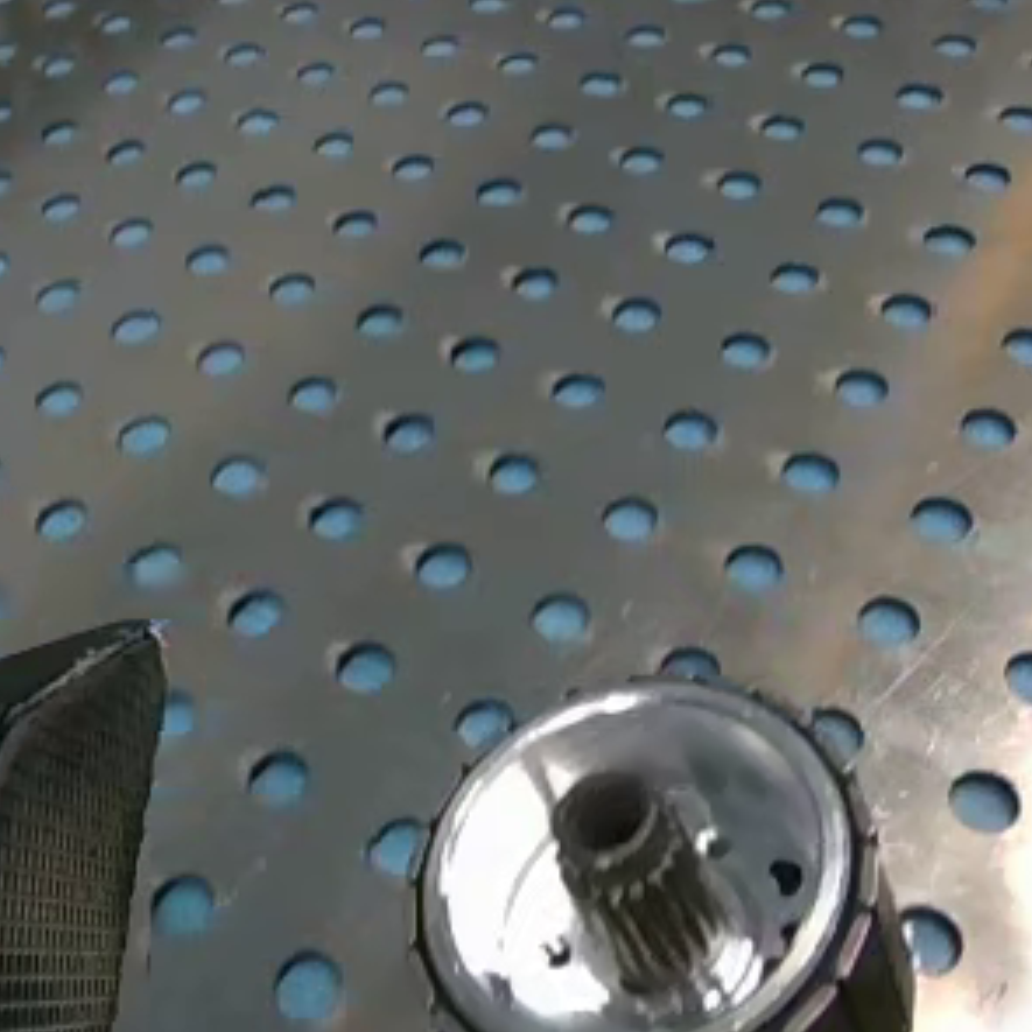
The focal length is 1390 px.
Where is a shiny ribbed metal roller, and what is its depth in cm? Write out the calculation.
Position in the image: (760, 995)
Edge pixels: (441, 1022), (891, 893)
Size in pixels = sqrt((891 - 441)^2 + (1022 - 893)^2) = 468 px
Actual size ≈ 3.8 cm
Distance from the camera = focal length * actual size / size in pixels = 1390 * 3.8 / 468 = 11.3 cm
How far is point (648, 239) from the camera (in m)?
0.22
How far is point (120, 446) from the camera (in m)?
0.21
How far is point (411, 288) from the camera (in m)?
0.22
